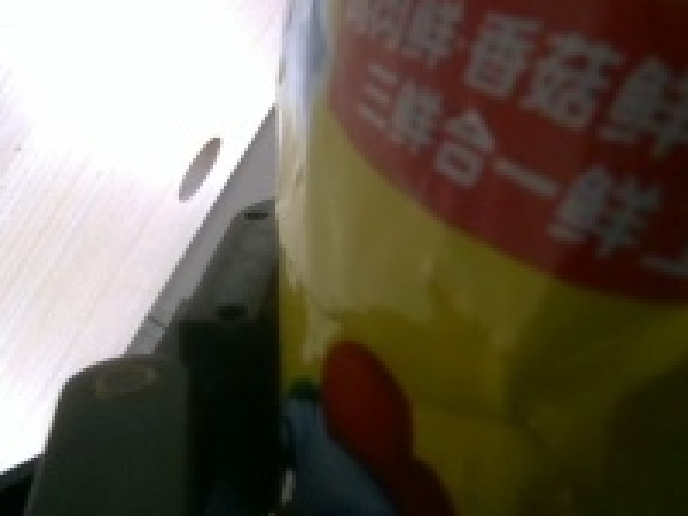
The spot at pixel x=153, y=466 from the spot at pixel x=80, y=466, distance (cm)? 0.6 cm
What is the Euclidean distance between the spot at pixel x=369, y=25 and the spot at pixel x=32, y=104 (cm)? 25.2 cm
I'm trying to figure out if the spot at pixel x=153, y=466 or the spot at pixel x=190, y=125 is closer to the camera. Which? the spot at pixel x=153, y=466
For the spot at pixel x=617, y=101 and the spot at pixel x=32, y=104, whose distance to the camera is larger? the spot at pixel x=32, y=104
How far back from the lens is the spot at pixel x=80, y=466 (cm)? 7.0 cm
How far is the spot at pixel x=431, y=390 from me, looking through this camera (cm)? 6.5 cm
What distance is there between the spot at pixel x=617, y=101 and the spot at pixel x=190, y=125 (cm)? 41.9 cm
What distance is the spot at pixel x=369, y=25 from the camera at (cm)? 6.0 cm
